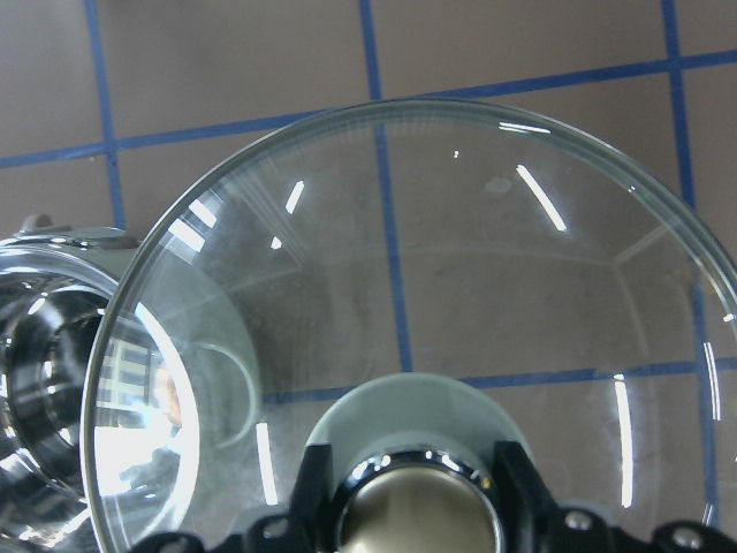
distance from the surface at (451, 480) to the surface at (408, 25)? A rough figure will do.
39 centimeters
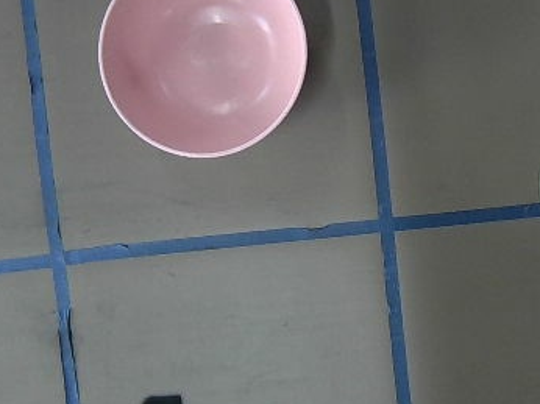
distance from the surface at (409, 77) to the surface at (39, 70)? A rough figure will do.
27 centimeters
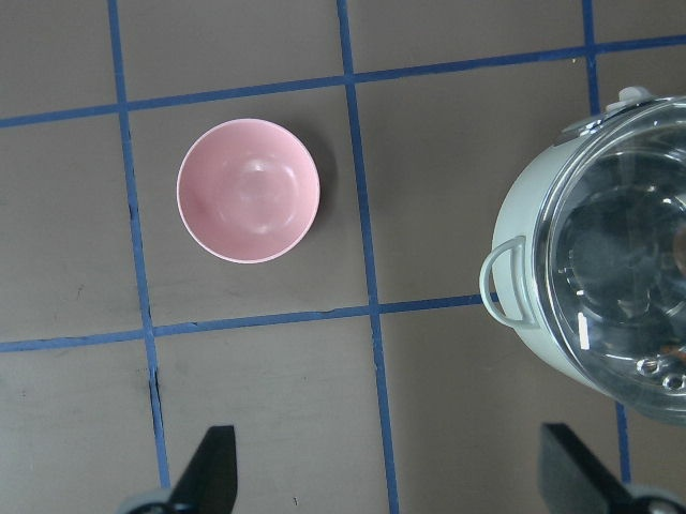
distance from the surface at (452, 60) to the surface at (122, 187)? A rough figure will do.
37 centimeters
